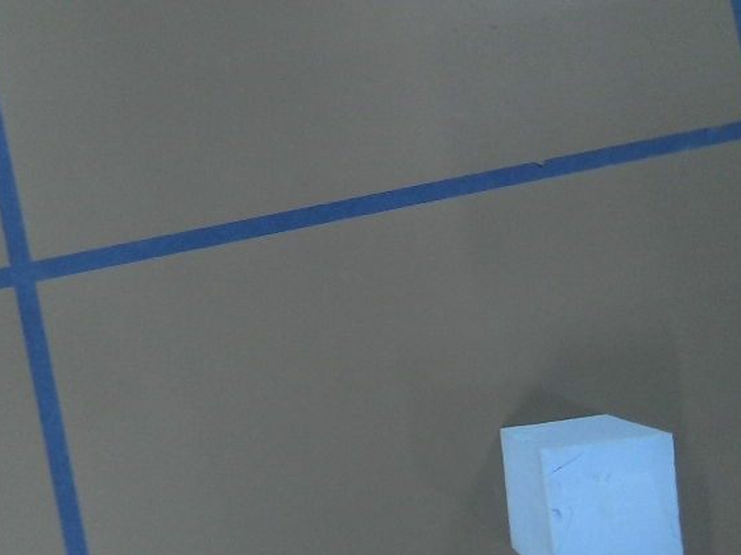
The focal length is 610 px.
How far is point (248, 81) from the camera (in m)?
0.314
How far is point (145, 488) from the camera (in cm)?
30.5
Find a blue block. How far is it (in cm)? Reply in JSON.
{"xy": [591, 491], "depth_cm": 26.2}
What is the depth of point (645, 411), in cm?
33.1
